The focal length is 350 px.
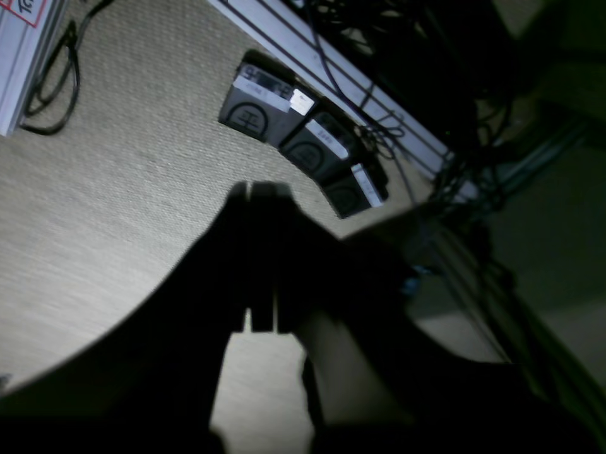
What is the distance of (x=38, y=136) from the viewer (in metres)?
0.58

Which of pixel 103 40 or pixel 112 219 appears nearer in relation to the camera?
pixel 103 40

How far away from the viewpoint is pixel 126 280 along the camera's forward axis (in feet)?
2.63

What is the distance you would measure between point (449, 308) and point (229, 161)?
0.72 metres

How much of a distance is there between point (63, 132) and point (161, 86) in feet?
0.67

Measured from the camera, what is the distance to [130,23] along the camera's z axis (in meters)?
0.50

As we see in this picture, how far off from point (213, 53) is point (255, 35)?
0.299ft

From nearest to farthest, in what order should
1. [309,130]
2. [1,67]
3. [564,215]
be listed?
1. [1,67]
2. [309,130]
3. [564,215]

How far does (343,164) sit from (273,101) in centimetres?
17.3

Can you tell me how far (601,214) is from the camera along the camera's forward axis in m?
0.85

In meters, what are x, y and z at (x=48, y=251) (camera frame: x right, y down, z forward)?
(-0.574, 0.056, 0.723)

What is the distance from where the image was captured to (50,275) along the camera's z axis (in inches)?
29.95

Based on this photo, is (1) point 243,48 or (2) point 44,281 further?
(2) point 44,281

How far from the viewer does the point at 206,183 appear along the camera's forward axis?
68.2 centimetres

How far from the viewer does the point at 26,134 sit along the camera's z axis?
0.57 metres

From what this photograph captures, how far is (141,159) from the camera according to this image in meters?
0.63

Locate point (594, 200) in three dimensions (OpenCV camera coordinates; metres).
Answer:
(0.640, -0.058, 0.825)

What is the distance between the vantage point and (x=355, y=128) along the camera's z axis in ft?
2.04

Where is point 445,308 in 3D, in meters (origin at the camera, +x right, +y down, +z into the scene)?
(0.386, 0.225, 0.993)

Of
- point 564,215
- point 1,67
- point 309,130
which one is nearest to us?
point 1,67

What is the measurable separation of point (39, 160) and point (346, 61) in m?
0.58

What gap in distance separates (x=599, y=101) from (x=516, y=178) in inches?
7.26
